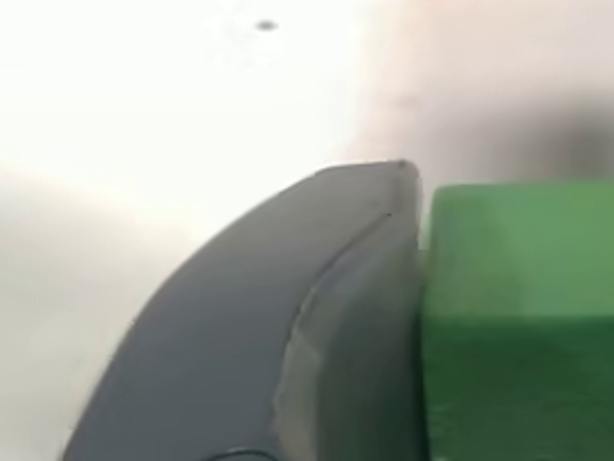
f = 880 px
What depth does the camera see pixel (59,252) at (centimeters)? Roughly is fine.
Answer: 31 cm.
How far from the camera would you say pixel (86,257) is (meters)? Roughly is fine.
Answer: Around 0.31 m.
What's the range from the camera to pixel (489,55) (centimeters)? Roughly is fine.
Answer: Roughly 26 cm.
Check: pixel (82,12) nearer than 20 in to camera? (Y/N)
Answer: Y
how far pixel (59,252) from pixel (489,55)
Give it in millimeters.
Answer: 159 mm or so.
